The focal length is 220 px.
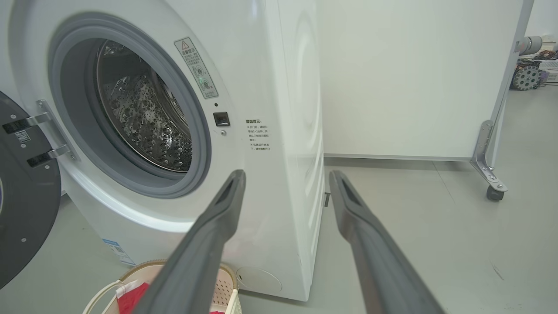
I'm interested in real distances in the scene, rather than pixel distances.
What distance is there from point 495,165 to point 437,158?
262 mm

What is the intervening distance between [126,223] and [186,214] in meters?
0.164

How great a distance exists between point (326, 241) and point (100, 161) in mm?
563

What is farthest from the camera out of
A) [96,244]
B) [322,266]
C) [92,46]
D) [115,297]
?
[96,244]

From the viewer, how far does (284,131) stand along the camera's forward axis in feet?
0.844

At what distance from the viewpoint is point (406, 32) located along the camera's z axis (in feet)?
2.016

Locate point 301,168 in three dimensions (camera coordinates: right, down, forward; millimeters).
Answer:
(46, -10, 360)

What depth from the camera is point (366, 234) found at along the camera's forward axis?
0.072 metres

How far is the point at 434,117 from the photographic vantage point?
0.706 metres

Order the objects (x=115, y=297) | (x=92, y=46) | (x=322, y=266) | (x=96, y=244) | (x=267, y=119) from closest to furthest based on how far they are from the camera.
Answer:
(x=267, y=119) → (x=92, y=46) → (x=115, y=297) → (x=322, y=266) → (x=96, y=244)

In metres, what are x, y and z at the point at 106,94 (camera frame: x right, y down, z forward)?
(-0.340, -0.161, 0.428)

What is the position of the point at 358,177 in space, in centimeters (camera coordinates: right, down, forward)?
(33.4, 1.5, 84.1)

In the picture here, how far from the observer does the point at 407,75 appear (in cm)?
66.8

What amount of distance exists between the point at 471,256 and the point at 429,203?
0.201 m

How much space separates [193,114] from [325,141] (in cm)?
65.3

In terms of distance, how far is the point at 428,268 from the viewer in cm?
49.5

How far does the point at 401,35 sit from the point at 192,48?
66.7 cm

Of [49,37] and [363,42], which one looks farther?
[363,42]

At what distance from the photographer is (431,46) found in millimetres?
613

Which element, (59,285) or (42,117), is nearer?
(42,117)

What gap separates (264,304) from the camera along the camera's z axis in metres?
0.482

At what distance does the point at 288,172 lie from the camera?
282 millimetres

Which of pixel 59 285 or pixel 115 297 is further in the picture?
pixel 59 285
